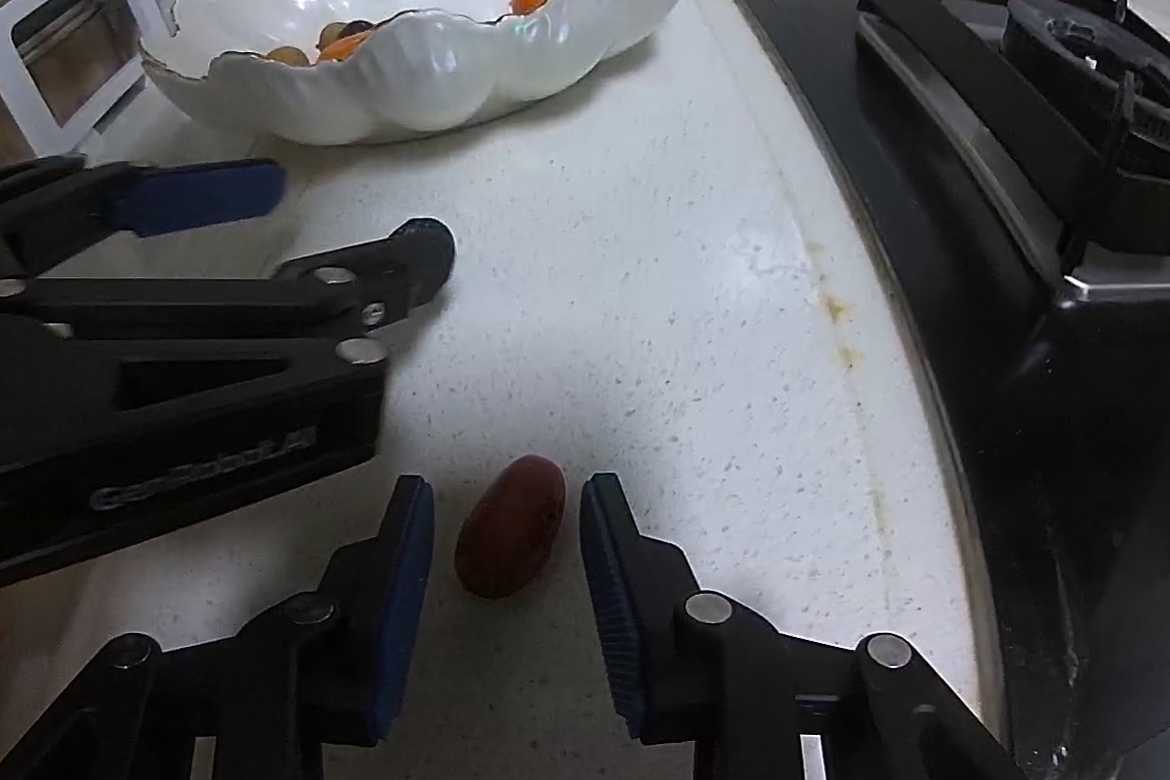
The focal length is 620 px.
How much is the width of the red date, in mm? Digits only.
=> 19
